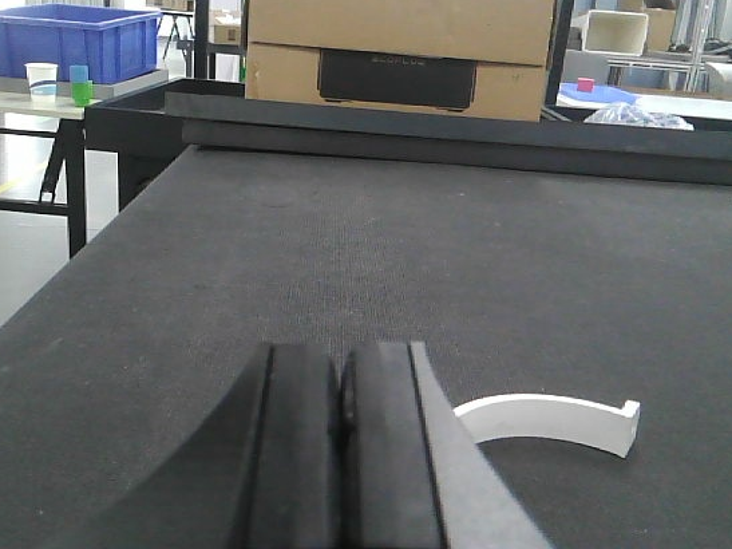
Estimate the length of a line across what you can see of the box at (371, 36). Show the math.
Physical span ≈ 48.4 cm
Endpoints: (246, 26), (547, 51)
Span in pixels = √((547 - 246)² + (51 - 26)²) = 302 px
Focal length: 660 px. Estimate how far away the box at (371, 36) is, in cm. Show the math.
Depth = focal length × physical span / span in pixels = 660 × 48.4 / 302 = 105.8 cm
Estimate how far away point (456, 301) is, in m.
0.561
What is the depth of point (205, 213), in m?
0.728
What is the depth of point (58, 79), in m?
1.664
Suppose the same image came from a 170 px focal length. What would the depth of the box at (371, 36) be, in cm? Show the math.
Depth = focal length × physical span / span in pixels = 170 × 48.4 / 302 = 27.2 cm
